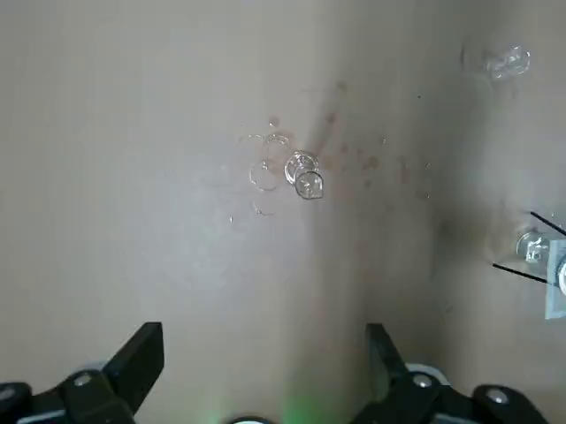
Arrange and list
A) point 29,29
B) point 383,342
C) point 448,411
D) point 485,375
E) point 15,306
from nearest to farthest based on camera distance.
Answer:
1. point 448,411
2. point 383,342
3. point 29,29
4. point 15,306
5. point 485,375

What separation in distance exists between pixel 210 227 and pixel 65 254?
0.887 feet

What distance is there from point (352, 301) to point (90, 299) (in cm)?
49.2

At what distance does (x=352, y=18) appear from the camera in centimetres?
54.0

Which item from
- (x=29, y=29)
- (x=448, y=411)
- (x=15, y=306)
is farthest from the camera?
(x=15, y=306)

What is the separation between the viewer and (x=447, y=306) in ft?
2.14

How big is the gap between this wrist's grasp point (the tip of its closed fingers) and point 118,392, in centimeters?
6.6

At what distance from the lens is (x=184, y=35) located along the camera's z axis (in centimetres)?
54.2

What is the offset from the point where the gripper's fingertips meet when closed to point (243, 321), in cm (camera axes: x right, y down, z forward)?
(-7.0, 14.8, 49.7)

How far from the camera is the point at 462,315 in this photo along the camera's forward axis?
0.66 m

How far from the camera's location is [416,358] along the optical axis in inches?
26.63

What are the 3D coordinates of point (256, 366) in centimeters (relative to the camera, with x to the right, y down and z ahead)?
(-5.6, 29.5, 67.5)

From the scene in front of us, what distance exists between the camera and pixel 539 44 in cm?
55.3

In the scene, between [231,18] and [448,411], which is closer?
[448,411]

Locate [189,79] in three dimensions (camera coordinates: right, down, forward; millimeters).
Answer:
(-155, -224, 557)

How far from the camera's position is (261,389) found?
0.69m

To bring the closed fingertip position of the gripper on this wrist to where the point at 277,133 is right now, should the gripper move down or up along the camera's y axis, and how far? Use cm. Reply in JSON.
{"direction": "up", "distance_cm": 19.1}

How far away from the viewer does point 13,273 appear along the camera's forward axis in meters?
0.63

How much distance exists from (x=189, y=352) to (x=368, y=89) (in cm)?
58.3

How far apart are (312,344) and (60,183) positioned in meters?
0.54

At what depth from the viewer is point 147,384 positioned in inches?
4.82

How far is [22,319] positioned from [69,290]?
11.3cm

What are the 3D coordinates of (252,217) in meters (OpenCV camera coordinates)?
(-0.057, 0.001, 0.609)

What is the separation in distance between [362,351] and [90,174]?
0.60 metres

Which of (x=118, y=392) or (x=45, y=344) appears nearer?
(x=118, y=392)

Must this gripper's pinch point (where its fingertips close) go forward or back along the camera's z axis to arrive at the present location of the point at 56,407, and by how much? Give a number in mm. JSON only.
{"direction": "back", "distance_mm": 64}

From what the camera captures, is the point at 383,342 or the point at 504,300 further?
the point at 504,300
